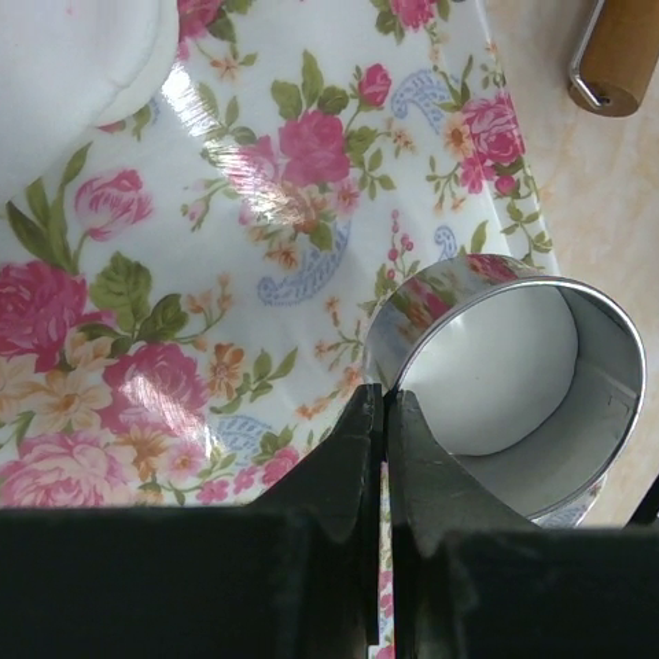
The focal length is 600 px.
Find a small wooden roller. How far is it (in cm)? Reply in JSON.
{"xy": [623, 40], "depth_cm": 23.9}
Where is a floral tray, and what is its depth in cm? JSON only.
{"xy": [94, 356], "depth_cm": 15.8}
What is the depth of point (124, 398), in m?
0.166
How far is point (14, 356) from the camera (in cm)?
14.6
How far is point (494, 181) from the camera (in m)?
0.235
